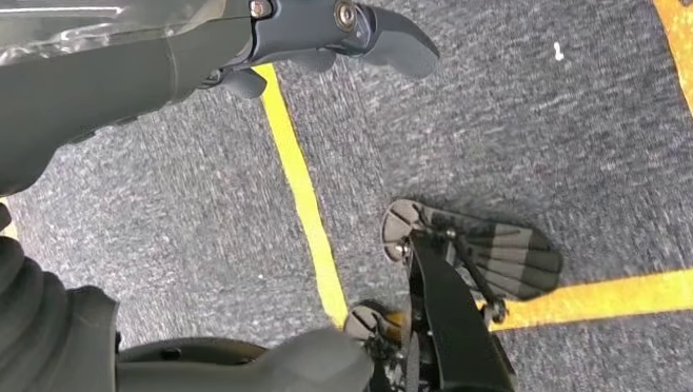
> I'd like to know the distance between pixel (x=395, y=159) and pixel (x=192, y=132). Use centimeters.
18.5
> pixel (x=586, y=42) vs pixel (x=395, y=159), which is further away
pixel (x=395, y=159)
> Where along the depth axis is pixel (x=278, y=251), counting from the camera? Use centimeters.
38.4
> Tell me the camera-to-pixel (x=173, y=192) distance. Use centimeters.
41.7
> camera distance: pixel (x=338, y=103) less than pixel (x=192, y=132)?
yes
